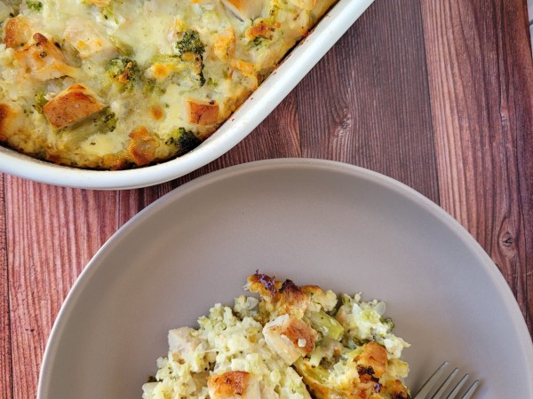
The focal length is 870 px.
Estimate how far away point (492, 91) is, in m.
0.526
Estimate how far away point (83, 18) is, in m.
0.446
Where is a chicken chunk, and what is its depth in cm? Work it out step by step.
Pixel: (43, 59)
Edge pixels: (21, 48), (75, 75)
Size in the image = sqrt((75 - 21)^2 + (75 - 48)^2) = 60 px
Real size ≈ 3.0 cm
Distance from the camera = focal length * real size / size in the image = 870 * 3.0 / 60 = 43.5 cm
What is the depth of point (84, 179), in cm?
43.5
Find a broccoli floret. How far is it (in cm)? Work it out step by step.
Pixel: (193, 54)
Edge pixels: (186, 31), (201, 85)
Size in the image = sqrt((201 - 186)^2 + (85 - 31)^2) = 56 px
Real size ≈ 2.9 cm
Distance from the camera = focal length * real size / size in the image = 870 * 2.9 / 56 = 45.1 cm
